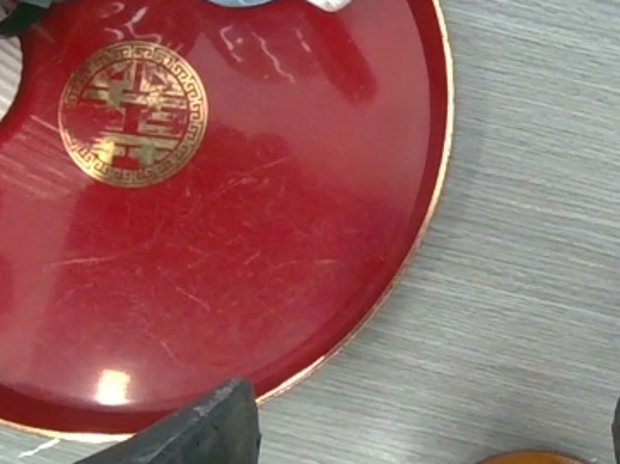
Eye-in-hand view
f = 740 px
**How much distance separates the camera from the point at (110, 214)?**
373 millimetres.

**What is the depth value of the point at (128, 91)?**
381 millimetres.

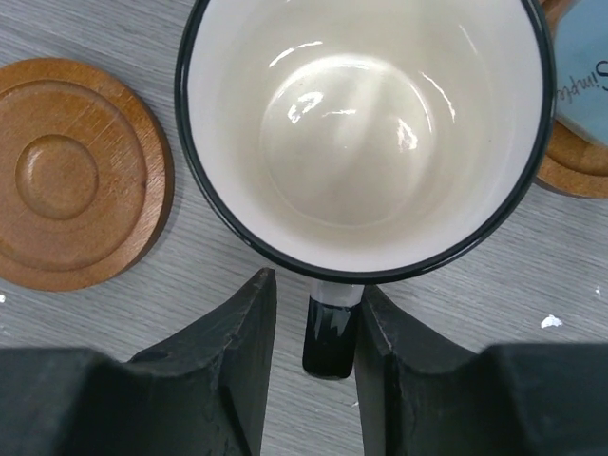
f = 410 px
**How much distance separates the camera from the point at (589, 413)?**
29 millimetres.

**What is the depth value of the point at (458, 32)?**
98 millimetres.

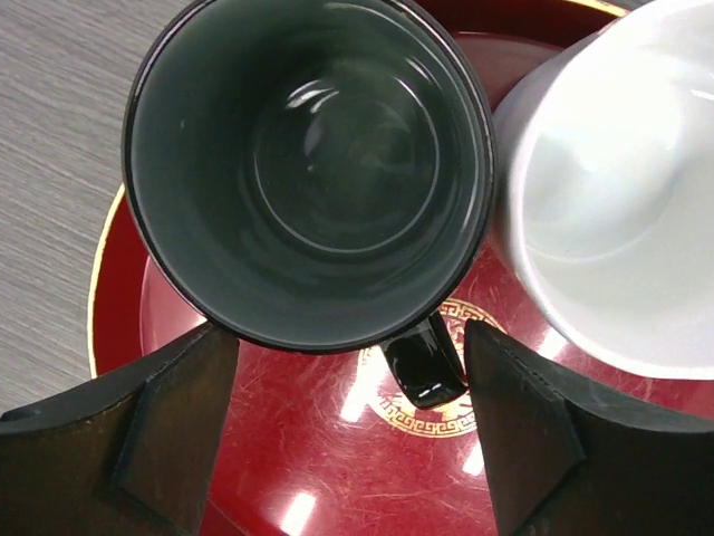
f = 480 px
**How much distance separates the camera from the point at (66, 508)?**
62 millimetres.

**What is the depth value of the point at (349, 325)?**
130 millimetres.

